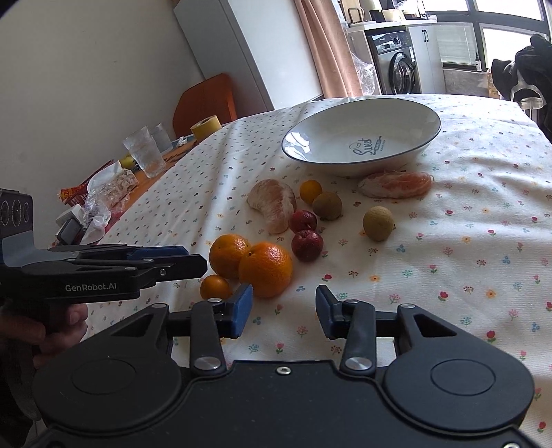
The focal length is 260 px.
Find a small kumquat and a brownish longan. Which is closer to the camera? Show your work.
Small kumquat: pixel (311, 191), depth ≈ 25.7 cm
Brownish longan: pixel (327, 206), depth ≈ 23.1 cm
Comparison: 23.1 < 25.7
Answer: brownish longan
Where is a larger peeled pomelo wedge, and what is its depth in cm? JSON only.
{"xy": [274, 203], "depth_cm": 26.3}
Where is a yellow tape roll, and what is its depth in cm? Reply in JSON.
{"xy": [206, 126], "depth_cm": 62.3}
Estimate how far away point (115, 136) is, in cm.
111.2
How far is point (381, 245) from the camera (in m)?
0.196
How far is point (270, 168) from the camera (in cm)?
35.3
